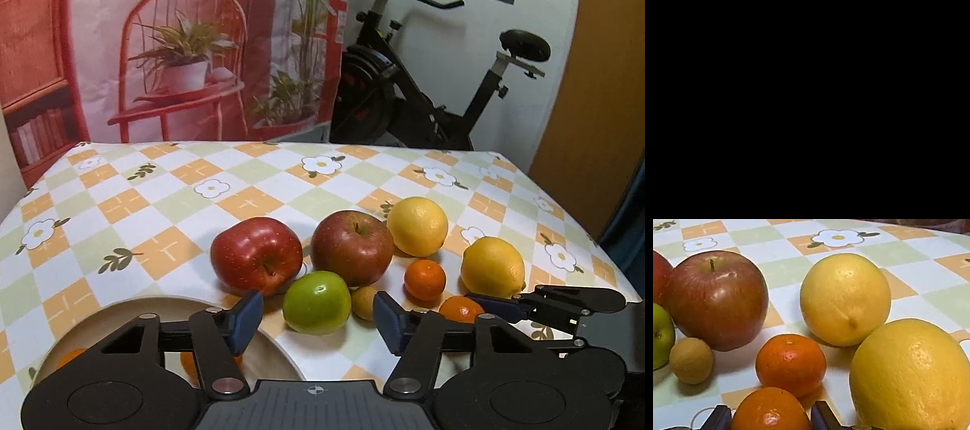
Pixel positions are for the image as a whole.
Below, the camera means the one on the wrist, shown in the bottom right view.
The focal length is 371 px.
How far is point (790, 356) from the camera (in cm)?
18.8
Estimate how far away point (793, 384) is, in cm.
18.5
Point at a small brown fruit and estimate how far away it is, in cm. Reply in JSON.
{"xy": [692, 360], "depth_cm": 20.5}
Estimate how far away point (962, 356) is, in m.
0.138
